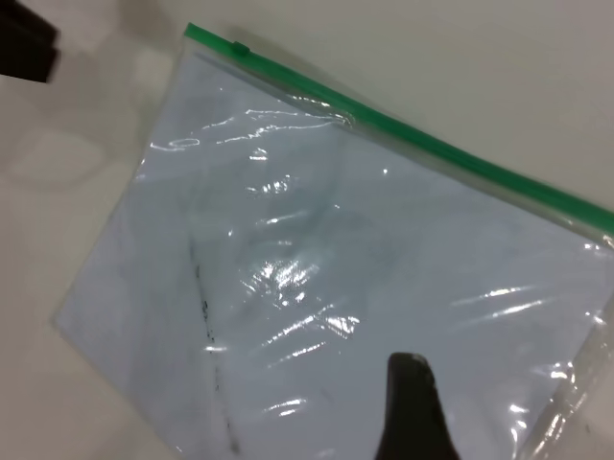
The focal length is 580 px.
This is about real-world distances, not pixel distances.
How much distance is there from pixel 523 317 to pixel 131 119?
0.312m

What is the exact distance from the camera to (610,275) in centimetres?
27.9

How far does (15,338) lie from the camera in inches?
17.59

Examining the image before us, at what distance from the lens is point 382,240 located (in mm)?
332

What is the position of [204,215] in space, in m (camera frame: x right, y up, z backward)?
(-0.065, 0.013, -0.391)

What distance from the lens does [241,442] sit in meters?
0.337

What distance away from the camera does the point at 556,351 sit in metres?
0.280

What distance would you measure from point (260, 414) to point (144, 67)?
0.910ft

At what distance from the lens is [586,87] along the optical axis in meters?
0.307

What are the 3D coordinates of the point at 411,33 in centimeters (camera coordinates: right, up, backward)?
(6.7, 12.4, -36.0)

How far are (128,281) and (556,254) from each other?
27.6 cm

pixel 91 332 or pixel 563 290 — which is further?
pixel 91 332

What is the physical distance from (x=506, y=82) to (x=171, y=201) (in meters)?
0.227

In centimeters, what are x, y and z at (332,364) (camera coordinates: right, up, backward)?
(1.7, -7.2, -32.6)

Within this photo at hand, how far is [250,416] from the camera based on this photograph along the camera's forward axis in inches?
13.32

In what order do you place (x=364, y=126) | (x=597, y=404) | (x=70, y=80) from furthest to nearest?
1. (x=70, y=80)
2. (x=364, y=126)
3. (x=597, y=404)

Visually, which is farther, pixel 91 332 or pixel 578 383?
pixel 91 332

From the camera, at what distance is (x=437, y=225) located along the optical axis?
320mm

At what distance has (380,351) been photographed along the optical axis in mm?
316

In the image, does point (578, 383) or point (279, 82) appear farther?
point (279, 82)

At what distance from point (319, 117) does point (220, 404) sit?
0.187 meters

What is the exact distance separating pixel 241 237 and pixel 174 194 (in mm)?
66

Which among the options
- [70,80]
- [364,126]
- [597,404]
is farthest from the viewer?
[70,80]
